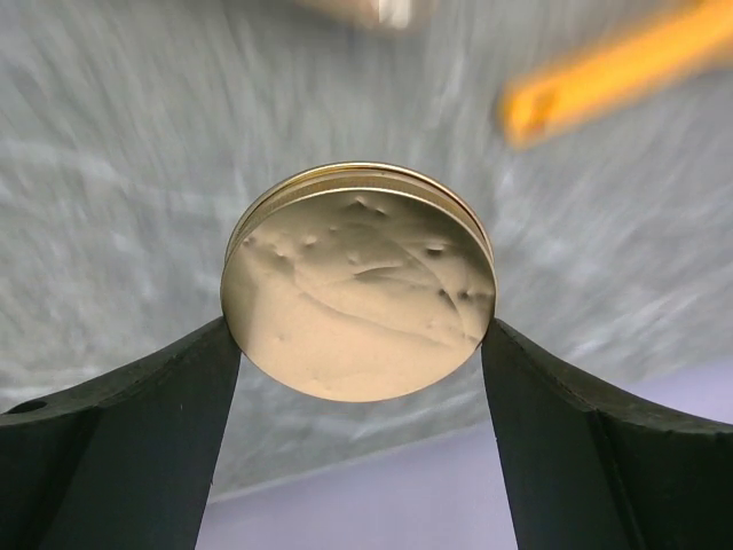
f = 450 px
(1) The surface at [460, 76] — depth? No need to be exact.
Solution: about 22 centimeters
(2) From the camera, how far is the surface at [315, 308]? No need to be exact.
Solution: about 13 centimeters
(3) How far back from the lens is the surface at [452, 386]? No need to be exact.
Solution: about 34 centimeters
